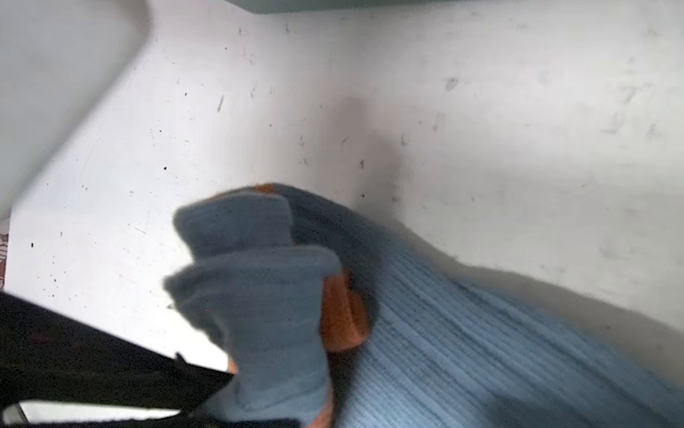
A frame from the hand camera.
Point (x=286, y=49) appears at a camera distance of 18.9 cm.
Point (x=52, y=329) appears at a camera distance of 10.0 cm.
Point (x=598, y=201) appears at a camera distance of 8.8 cm.
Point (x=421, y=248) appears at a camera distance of 12.6 cm.
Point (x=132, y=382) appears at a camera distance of 10.2 cm.
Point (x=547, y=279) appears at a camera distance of 9.5 cm.
